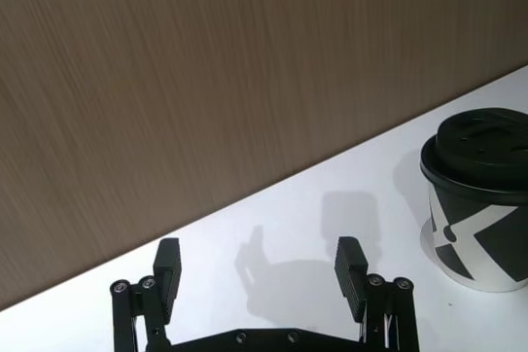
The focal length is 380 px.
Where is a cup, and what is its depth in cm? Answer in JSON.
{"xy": [489, 161], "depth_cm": 22.0}
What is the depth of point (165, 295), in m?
0.156
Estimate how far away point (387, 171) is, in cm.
42.4
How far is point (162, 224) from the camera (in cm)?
41.1
